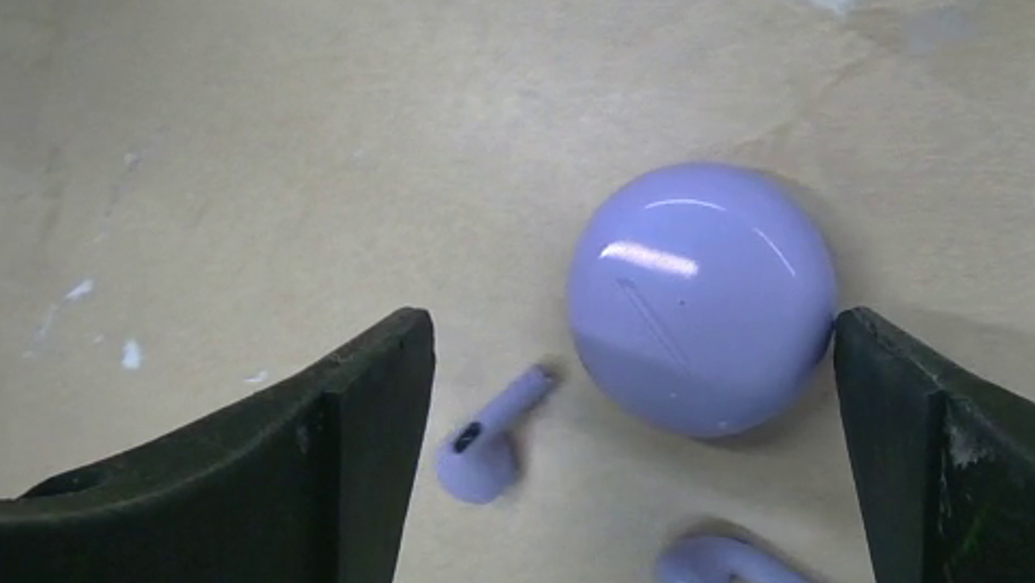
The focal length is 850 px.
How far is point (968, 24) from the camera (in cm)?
15.2
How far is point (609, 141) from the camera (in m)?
0.17
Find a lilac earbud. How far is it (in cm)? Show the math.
Position in the image: (696, 573)
Edges: (654, 575), (806, 578)
Span in the image = √((806 - 654)² + (578 - 575)²) = 152 px
Physical span ≈ 2.9 cm
Depth = focal length · physical span / span in the image = 850 · 2.9 / 152 = 16.2 cm
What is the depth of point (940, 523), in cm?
9.9
